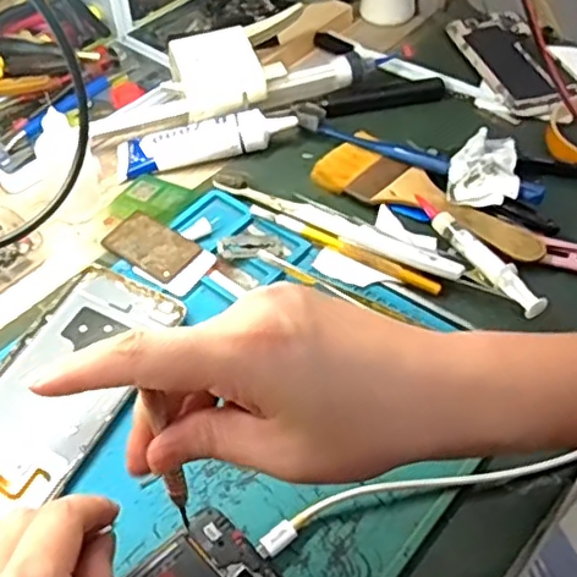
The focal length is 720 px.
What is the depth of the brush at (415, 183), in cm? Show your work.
Edges: (317, 161), (546, 246)
Physical size across the line of sight ≈ 16.6 cm
Size in pixels = sqrt((546 - 317)^2 + (246 - 161)^2) = 244 px
Depth = focal length * physical size / size in pixels = 720 * 16.6 / 244 = 49.0 cm
